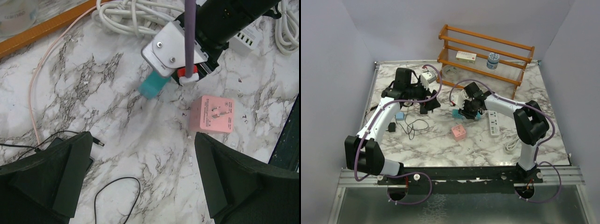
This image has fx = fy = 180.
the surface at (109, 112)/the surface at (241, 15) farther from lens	the surface at (109, 112)
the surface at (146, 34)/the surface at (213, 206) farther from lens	the surface at (146, 34)
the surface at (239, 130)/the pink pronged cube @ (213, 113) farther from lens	the surface at (239, 130)
